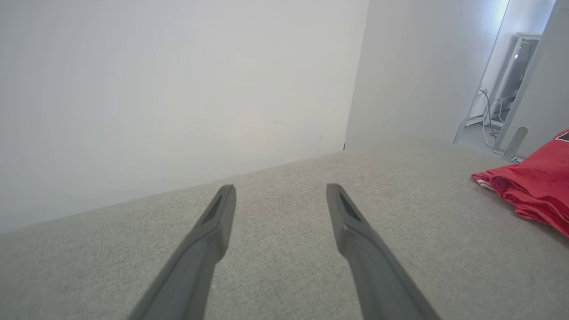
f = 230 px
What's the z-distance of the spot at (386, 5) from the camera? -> 68.3cm
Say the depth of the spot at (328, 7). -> 54.6cm
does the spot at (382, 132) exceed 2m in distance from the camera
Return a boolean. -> False
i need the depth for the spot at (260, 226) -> 23.9cm
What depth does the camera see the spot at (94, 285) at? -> 17.4cm
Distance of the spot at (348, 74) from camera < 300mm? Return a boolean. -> False
